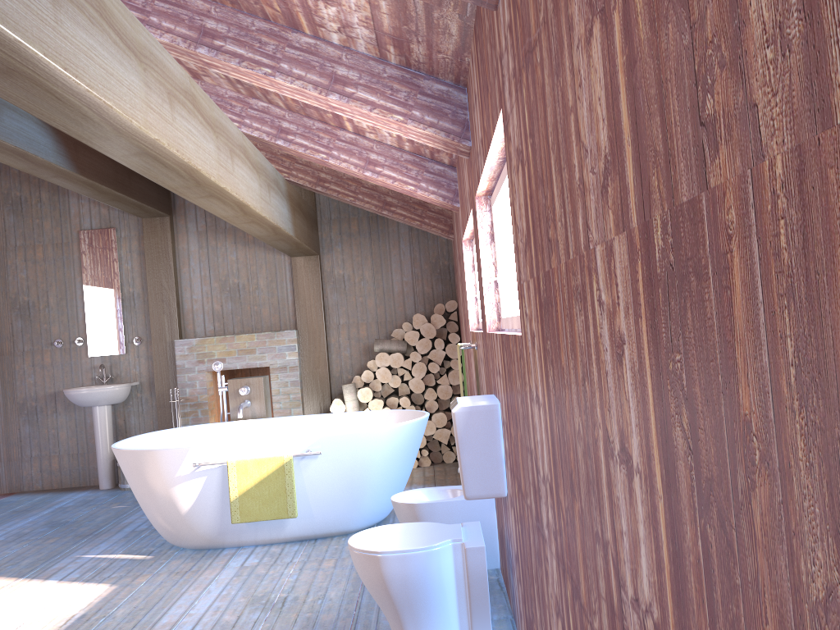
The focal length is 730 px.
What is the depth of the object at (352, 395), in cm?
641.1
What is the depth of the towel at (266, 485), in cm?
411.6
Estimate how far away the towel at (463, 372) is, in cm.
423.9
